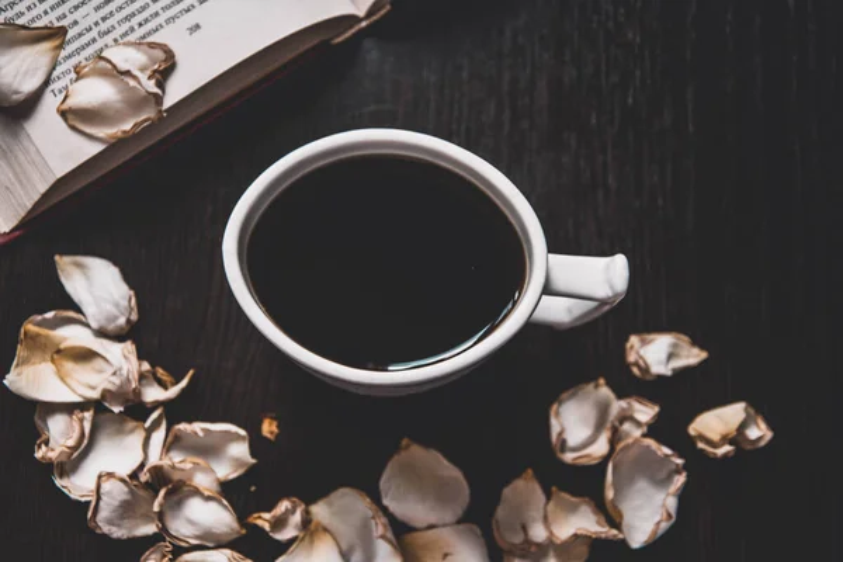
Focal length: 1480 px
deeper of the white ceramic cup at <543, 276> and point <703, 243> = point <703, 243>
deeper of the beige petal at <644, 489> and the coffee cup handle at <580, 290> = beige petal
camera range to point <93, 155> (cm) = 47.6
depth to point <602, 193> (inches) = 19.5
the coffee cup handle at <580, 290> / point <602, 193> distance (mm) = 91
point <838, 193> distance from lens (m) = 0.501
